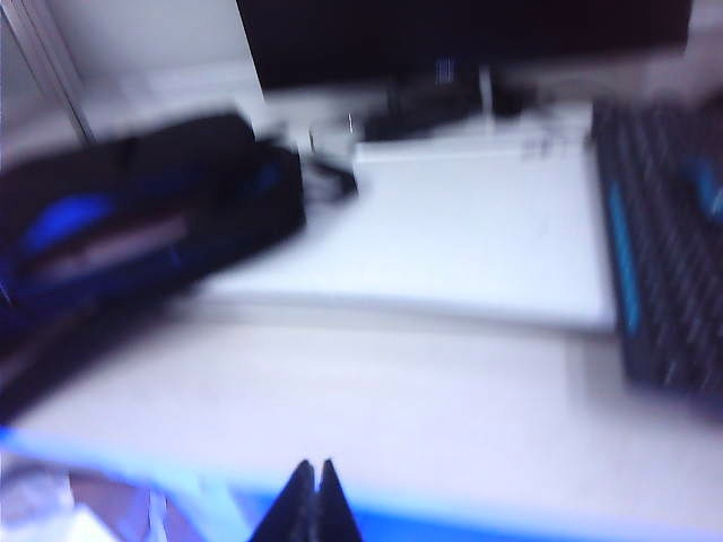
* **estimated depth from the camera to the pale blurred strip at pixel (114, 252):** 496 millimeters.
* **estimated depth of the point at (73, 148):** 634 millimeters.
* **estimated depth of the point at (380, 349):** 461 millimeters.
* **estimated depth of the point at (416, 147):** 699 millimeters.
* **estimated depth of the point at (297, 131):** 849 millimeters.
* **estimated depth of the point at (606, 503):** 314 millimeters.
